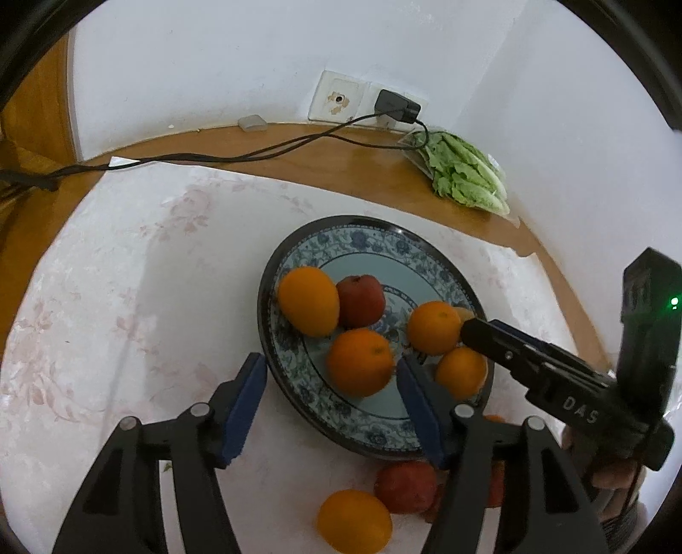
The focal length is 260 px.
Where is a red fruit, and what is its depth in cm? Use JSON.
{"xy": [361, 295], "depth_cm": 14.5}
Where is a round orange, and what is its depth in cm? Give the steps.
Location: (358, 358)
Endpoints: (351, 329), (368, 395)
Apparent size = sqrt((368 - 351)**2 + (395 - 329)**2) = 68 px
Real size ~ 3.5 cm
Distance = focal length * real size / apparent size = 260 * 3.5 / 68 = 13.4 cm
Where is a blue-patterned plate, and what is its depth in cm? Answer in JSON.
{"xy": [342, 245], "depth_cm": 19.3}
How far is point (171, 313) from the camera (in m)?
0.13
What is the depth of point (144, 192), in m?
0.17
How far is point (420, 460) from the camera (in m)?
0.11
